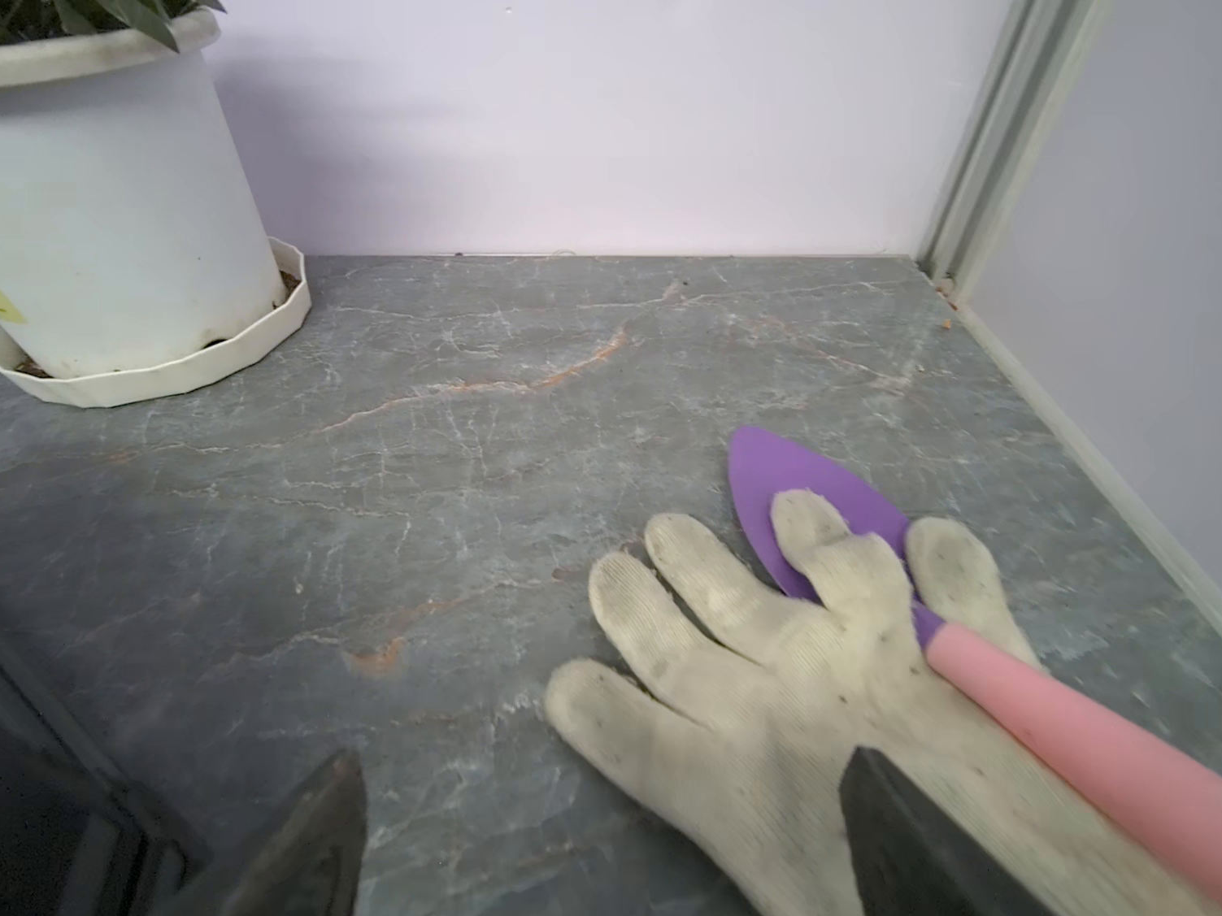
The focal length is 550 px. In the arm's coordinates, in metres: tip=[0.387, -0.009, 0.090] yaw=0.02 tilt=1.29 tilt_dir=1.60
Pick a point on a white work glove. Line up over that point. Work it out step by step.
White work glove: pixel (786, 693)
Spot straight below the gripper: (610, 899)
Error right in the picture ≈ 0.054 m
Error up in the picture ≈ 0.045 m
Picture right, in the arm's axes = (cos(yaw), sin(yaw)) = (cos(0.02), sin(0.02)) = (1.000, 0.020)
Picture up, in the arm's axes = (-sin(yaw), cos(yaw)) = (-0.020, 1.000)
Move = error right × picture right + error up × picture up = 0.054 × (1.000, 0.020) + 0.045 × (-0.020, 1.000) = (0.053, 0.046) m
New position = tip + move = (0.387, -0.009) + (0.053, 0.046) = (0.440, 0.037) m
Length of the move = √(0.053² + 0.046²) = 0.070 m
Lined up already (within 0.02 m)? 0.070 ≥ 0.02, so no
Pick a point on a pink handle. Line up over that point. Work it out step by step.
Pink handle: pixel (1083, 717)
Spot straight below the gripper: (610, 899)
Error right in the picture ≈ 0.134 m
Error up in the picture ≈ 0.034 m
Picture right, in the arm's axes = (cos(yaw), sin(yaw)) = (cos(0.02), sin(0.02)) = (1.000, 0.020)
Picture up, in the arm's axes = (-sin(yaw), cos(yaw)) = (-0.020, 1.000)
Move = error right × picture right + error up × picture up = 0.134 × (1.000, 0.020) + 0.034 × (-0.020, 1.000) = (0.133, 0.037) m
New position = tip + move = (0.387, -0.009) + (0.133, 0.037) = (0.520, 0.028) m
Length of the move = √(0.133² + 0.037²) = 0.138 m
Lined up already (within 0.02 m)? 0.138 ≥ 0.02, so no
